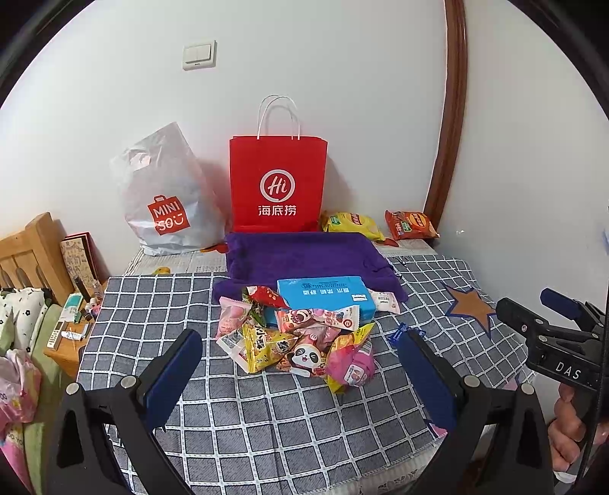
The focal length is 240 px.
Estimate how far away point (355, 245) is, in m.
0.608
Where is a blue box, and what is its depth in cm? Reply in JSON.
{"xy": [324, 293], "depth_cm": 38.2}
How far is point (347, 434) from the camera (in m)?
0.241
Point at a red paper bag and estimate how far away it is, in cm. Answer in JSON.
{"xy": [278, 174], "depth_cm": 52.9}
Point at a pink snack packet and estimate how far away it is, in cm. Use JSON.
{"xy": [233, 315], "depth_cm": 34.9}
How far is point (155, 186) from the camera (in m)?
0.425
